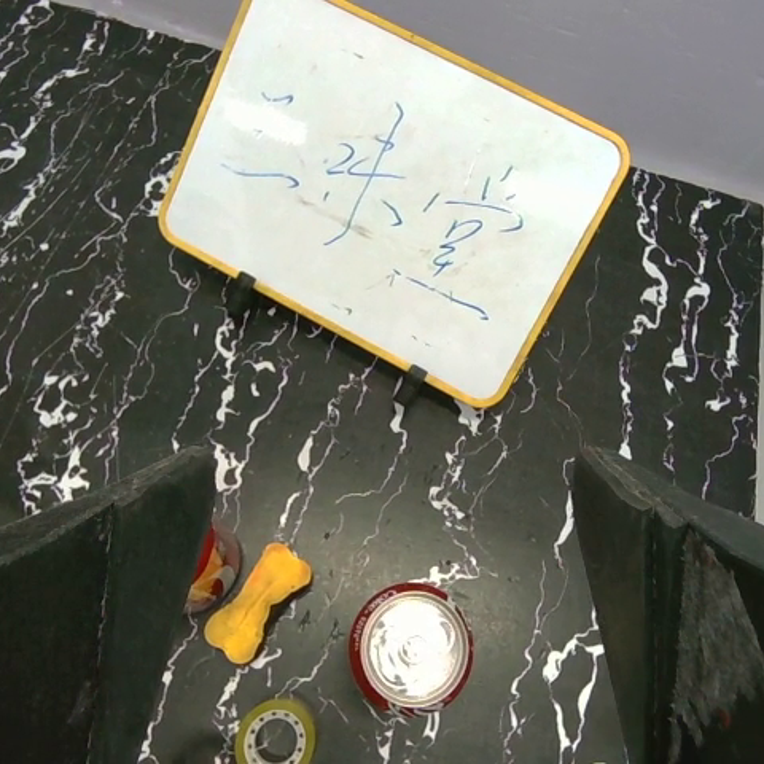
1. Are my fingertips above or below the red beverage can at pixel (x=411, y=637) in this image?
above
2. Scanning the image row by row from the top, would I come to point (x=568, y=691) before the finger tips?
no
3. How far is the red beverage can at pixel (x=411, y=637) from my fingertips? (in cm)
approximately 19.3 cm
